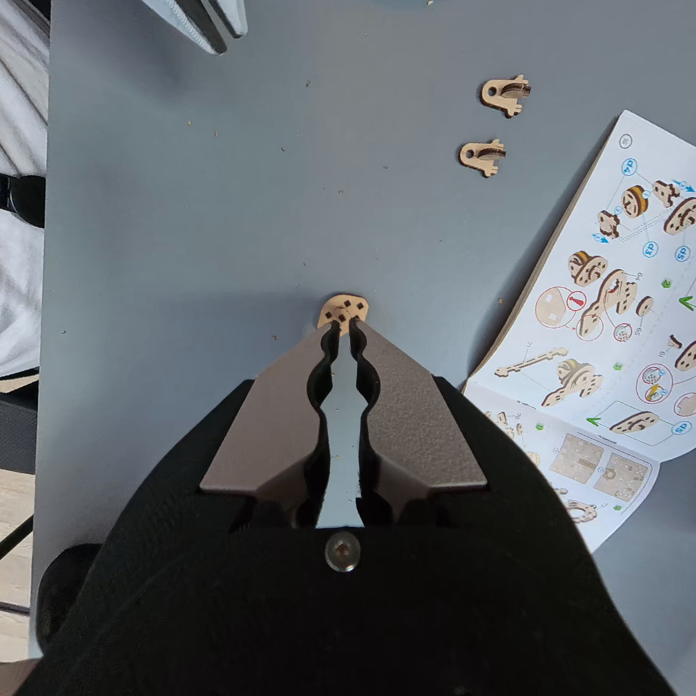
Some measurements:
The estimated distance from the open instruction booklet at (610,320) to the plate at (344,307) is 5.7 inches.
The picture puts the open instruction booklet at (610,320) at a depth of 6.2 inches.
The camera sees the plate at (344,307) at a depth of 6.6 inches.
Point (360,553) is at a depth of 2.0 inches.
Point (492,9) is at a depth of 5.3 inches.
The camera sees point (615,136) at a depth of 5.6 inches.
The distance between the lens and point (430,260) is 6.4 inches.
